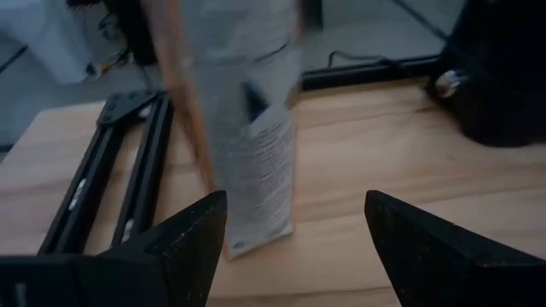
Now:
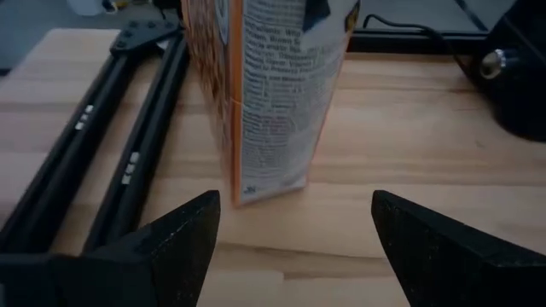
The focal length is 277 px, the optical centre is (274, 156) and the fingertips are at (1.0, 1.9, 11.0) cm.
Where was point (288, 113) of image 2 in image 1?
[256, 182]
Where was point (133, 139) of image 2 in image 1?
[127, 205]
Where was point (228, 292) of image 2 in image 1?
out of view
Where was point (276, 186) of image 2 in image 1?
[264, 237]
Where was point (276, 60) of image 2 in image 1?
[234, 143]
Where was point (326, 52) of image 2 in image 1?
[276, 128]
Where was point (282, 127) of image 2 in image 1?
[254, 193]
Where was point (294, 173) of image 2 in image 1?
[279, 223]
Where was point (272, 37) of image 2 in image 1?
[226, 129]
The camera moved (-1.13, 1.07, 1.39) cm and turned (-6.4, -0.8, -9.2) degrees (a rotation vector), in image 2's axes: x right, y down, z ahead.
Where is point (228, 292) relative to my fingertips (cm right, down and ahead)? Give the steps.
In image 1: out of view, so can't triangulate
Depth ~ 16.9 cm
Right of the camera = (x - centre x) * depth / focal length = (228 - 274) * 16.9 / 277 = -2.8 cm
Down from the camera = (y - centre y) * depth / focal length = (292 - 156) * 16.9 / 277 = 8.3 cm
From the fingertips = (right, down, depth) - fingertips = (-2.8, 8.3, 16.9) - (1.0, 1.9, 11.0) = (-3.8, 6.4, 5.9) cm
Is that point where the fingertips would close? no
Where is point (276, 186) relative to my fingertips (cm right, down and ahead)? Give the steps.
In image 1: (264, 237)
Lens distortion: small, but there's too little parallax to triangulate reliably
Depth ~ 18.2 cm
Right of the camera = (x - centre x) * depth / focal length = (276 - 274) * 18.2 / 277 = 0.1 cm
Down from the camera = (y - centre y) * depth / focal length = (186 - 156) * 18.2 / 277 = 2.0 cm
From the fingertips = (right, down, depth) - fingertips = (0.1, 2.0, 18.2) - (1.0, 1.9, 11.0) = (-0.9, 0.1, 7.2) cm
Is that point where the fingertips would close? no
